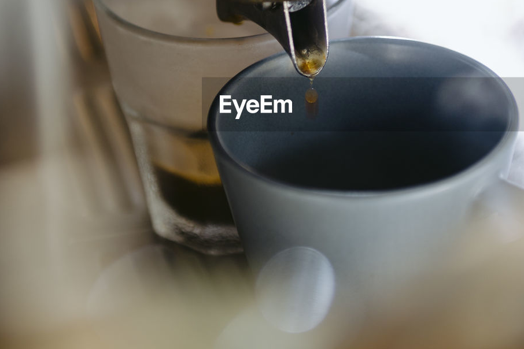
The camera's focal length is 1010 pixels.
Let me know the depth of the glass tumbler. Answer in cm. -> 32.1 cm.
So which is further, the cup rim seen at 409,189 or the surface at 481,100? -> The surface at 481,100.
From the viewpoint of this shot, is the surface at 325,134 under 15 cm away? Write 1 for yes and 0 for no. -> 0
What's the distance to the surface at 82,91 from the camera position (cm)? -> 41.0 cm.
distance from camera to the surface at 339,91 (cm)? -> 31.7 cm.
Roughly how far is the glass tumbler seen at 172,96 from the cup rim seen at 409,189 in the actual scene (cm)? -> 10.3 cm.
